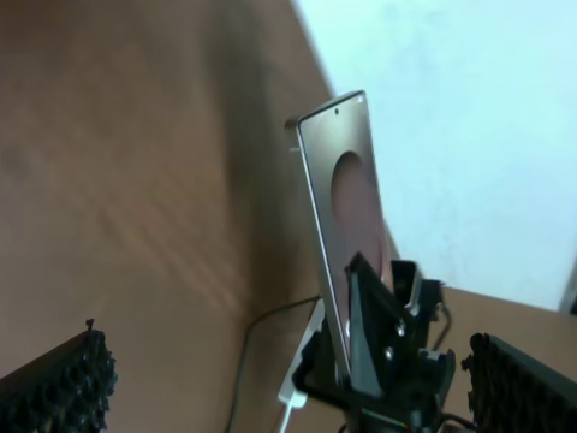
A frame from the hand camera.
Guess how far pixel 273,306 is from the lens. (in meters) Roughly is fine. 0.55
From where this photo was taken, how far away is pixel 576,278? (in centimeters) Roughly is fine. 74
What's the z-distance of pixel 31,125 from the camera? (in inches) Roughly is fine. 11
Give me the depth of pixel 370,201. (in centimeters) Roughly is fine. 26
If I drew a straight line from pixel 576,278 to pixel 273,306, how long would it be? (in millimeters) 612
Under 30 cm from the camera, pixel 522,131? No
